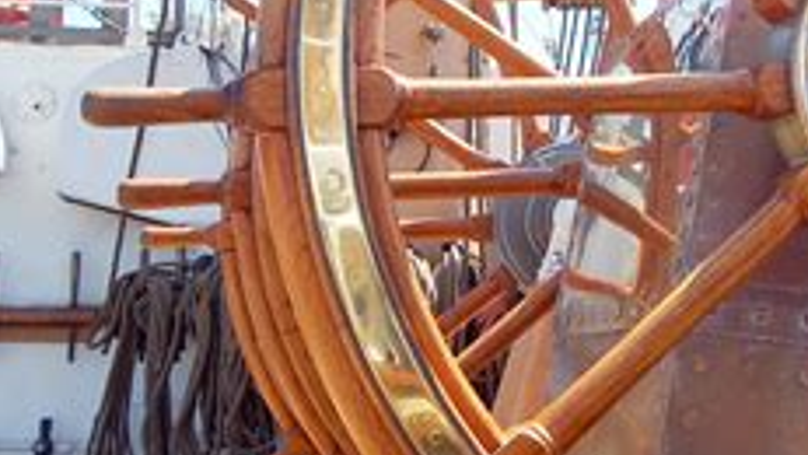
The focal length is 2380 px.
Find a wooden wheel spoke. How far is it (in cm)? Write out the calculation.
Location: (568, 96)
Endpoints: (358, 99), (788, 92)
Apparent size = √((788 − 358)² + (99 − 92)²) = 430 px
Actual size ≈ 64.7 cm
Distance from the camera = focal length × actual size ÷ apparent size = 2380 × 64.7 ÷ 430 = 358.1 cm
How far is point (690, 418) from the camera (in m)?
3.683
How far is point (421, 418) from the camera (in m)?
3.447
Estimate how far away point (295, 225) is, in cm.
345.4
